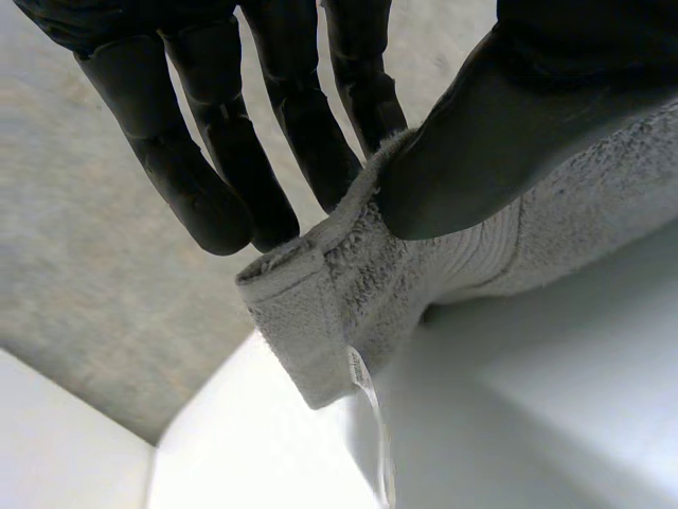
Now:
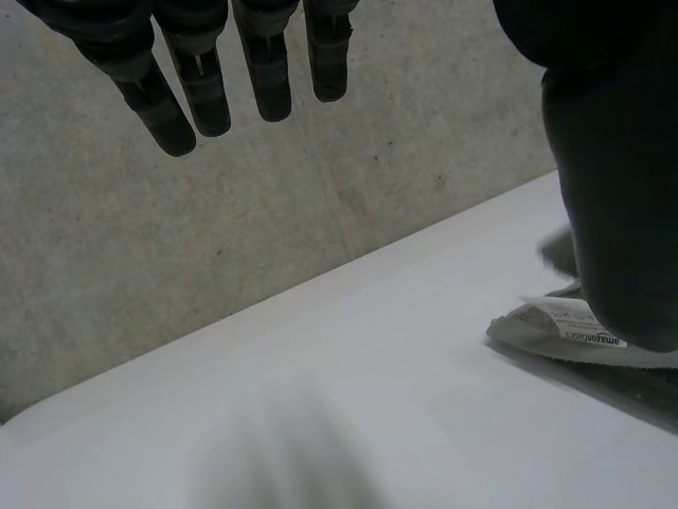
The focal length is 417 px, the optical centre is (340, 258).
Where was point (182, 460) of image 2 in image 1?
[334, 423]
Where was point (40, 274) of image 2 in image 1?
[121, 313]
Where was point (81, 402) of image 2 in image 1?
[211, 406]
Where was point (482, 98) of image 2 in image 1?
out of view
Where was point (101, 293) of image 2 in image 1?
[179, 308]
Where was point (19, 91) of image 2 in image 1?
[19, 157]
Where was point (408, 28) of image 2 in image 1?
out of view
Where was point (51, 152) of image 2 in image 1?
[74, 201]
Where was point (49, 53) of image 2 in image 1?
[24, 108]
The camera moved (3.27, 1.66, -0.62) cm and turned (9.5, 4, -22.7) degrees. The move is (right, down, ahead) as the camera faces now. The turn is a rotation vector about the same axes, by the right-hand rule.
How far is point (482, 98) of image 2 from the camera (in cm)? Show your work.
Match in image 1: out of view, so can't triangulate
Depth by eye ≈ 79.9 cm
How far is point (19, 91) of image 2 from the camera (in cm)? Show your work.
Match in image 1: (19, 157)
Lens distortion: small
Corrected for the turn = (19, 157) rotated by (-9.5, -4, 22.7) degrees = (41, 102)
Parallax in x = 41 − 19 = 22 px
Pixels from centre = 41 − 340 = -299 px
Depth = (focal length × move right − pixels from centre × move ahead) / parallax = (417 × 3.27 − (-299) × (-0.62)) / 22 = (1363.59 − 185.38) / 22 = 1178.21 / 22 = 53.6 cm
